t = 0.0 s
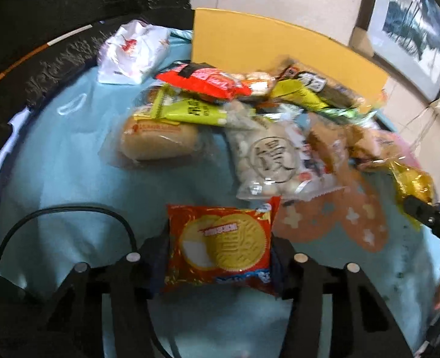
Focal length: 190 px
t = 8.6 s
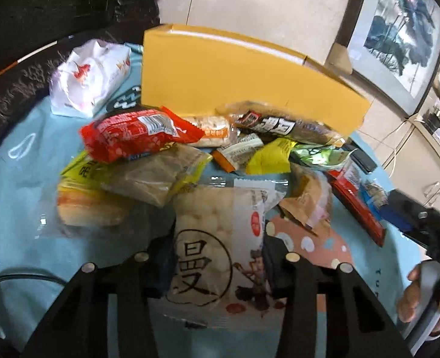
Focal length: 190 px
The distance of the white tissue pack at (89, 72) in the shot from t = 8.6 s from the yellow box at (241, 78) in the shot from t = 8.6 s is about 221 millimeters.
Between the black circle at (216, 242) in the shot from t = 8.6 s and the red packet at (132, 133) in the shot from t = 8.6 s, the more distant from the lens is the red packet.
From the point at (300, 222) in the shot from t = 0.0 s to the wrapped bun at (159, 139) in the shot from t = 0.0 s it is 128 millimeters.
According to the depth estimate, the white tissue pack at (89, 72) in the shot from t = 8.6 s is 191 millimeters from the camera.
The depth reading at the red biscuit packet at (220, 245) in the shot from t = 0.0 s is 89 millimeters.
